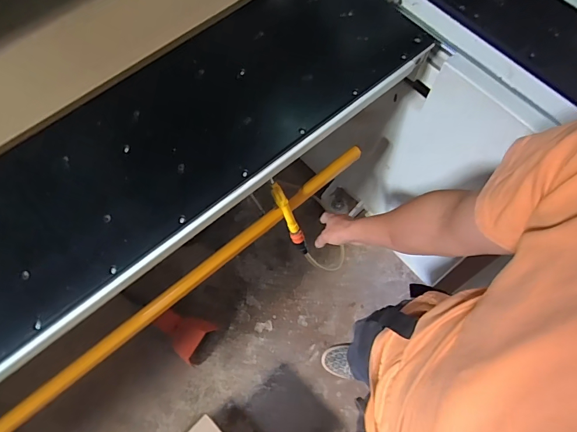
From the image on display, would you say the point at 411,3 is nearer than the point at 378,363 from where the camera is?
No

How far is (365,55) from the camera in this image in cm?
72.0

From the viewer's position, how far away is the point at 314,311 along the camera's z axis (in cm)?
149.1

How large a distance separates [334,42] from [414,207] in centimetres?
36.8

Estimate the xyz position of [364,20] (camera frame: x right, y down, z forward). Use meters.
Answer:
(0.152, -0.391, 0.759)

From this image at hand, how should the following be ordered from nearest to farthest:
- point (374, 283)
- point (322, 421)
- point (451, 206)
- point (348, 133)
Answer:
point (451, 206), point (348, 133), point (322, 421), point (374, 283)

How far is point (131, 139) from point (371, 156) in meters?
0.725

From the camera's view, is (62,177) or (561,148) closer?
(561,148)

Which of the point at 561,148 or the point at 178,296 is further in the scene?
the point at 178,296

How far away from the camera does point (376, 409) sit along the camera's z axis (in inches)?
22.10

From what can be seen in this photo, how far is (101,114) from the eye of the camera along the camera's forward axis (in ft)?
2.195

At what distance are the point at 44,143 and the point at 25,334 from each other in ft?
1.018

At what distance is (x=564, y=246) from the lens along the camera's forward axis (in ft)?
0.904

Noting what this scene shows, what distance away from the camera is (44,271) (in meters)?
0.572

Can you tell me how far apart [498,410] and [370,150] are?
0.878m

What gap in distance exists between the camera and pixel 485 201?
1.378 ft

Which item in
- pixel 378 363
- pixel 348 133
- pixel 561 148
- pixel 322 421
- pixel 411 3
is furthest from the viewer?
pixel 322 421

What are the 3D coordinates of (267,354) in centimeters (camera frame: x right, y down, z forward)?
(-8.1, 52.9, 144.9)

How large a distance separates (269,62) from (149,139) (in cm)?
26.3

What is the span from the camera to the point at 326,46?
28.88 inches

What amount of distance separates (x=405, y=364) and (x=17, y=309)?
21.87 inches

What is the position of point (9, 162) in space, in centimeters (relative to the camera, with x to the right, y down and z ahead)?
(-46.3, -8.8, 63.1)

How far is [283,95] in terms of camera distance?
2.257 feet
